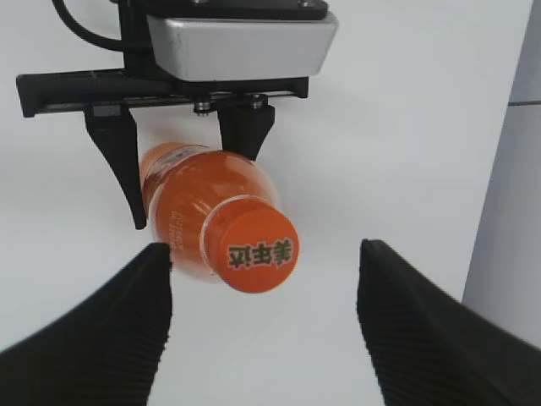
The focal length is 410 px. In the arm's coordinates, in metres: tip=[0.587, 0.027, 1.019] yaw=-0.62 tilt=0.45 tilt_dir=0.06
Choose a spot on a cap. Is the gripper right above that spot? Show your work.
Cap: at (252, 247)
Going straight down, the gripper lands at: (252, 260)
Offset right in the image ≈ -0.001 m
Offset up in the image ≈ 0.004 m
Image right, in the arm's axes = (cos(yaw), sin(yaw)) = (cos(-0.62), sin(-0.62)) = (0.814, -0.581)
Image up, in the arm's axes = (-sin(yaw), cos(yaw)) = (0.581, 0.814)
Move = offset right * image right + offset up * image up = -0.001 * (0.814, -0.581) + 0.004 * (0.581, 0.814) = (0.002, 0.004) m
Goal = tip + move = (0.587, 0.027) + (0.002, 0.004) = (0.589, 0.031) m
Distance to move = sqrt(0.002^2 + 0.004^2) = 0.004 m
Lined up (within 0.02 m)? 0.004 < 0.02, so yes
